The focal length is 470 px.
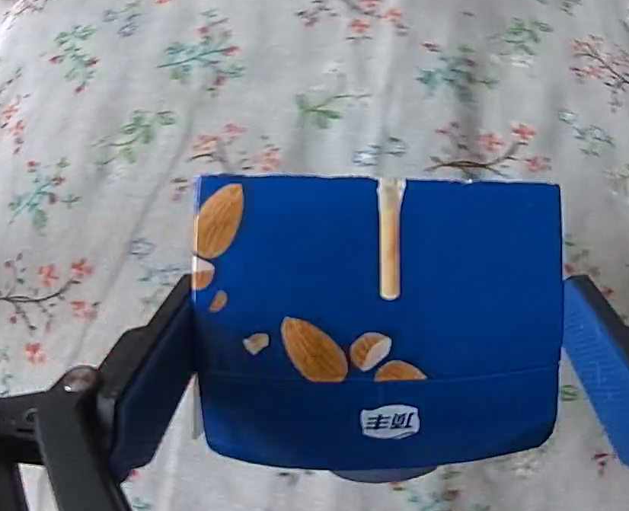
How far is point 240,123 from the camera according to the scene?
20.4 centimetres

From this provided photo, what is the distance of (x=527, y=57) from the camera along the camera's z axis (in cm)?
21.4

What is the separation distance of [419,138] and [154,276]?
12.9 centimetres

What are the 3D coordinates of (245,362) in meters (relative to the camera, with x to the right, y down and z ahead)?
(-0.017, 0.026, 0.108)

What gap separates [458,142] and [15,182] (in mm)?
219

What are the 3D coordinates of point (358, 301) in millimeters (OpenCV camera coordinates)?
(10, 11, 108)

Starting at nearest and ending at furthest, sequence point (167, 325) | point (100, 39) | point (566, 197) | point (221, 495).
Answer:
point (167, 325) → point (221, 495) → point (566, 197) → point (100, 39)

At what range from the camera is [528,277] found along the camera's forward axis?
0.109 meters

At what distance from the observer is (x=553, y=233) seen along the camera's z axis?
0.360ft

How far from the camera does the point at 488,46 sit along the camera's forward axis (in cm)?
21.5

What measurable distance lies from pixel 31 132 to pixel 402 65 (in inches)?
7.75

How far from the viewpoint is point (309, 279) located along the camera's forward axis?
0.109 meters

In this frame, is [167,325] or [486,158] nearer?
[167,325]

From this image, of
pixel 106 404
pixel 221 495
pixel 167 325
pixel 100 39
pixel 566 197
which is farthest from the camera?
pixel 100 39

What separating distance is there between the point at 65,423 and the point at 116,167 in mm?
155

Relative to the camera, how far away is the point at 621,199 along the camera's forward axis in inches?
7.51

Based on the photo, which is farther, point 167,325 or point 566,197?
point 566,197

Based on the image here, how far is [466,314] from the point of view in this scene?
0.354ft

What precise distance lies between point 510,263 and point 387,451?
0.056m

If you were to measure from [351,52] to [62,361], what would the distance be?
197mm

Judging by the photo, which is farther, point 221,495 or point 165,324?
point 221,495

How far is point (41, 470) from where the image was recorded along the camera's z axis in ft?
0.536

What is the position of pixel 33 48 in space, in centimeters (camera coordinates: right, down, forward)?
(-17.5, -11.1, 22.6)
